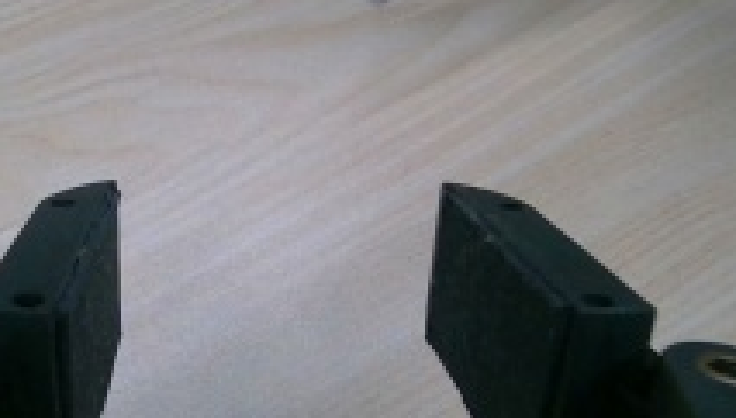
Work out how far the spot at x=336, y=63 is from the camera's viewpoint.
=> 198 millimetres.
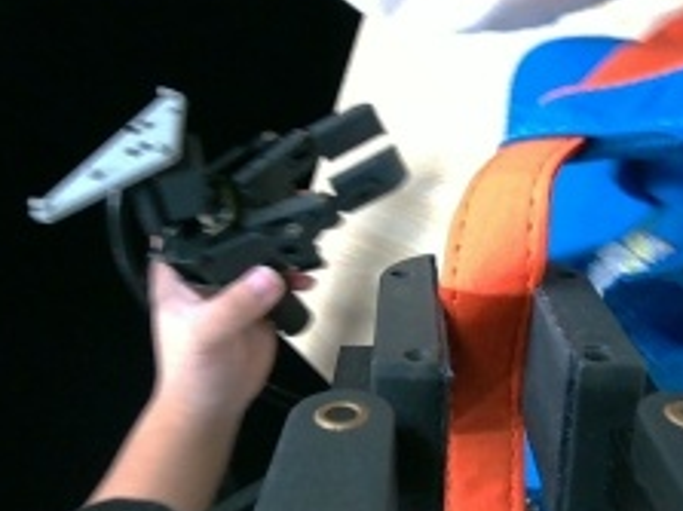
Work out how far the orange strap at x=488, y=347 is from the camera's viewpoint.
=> 102 millimetres.
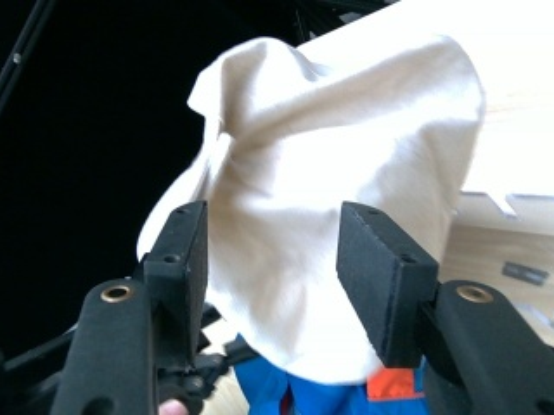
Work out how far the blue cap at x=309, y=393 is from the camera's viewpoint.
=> 328 millimetres.
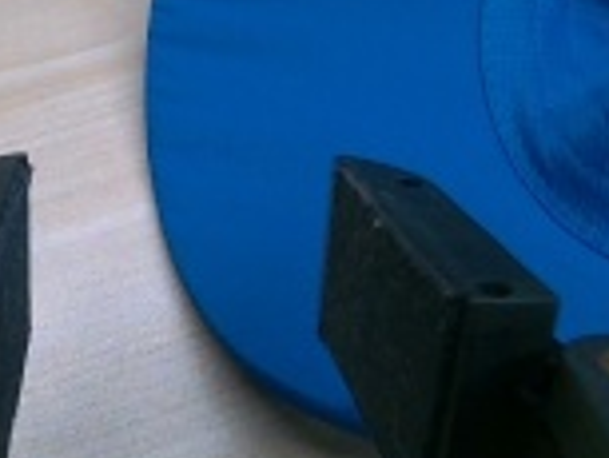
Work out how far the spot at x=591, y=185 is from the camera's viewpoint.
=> 165 millimetres.
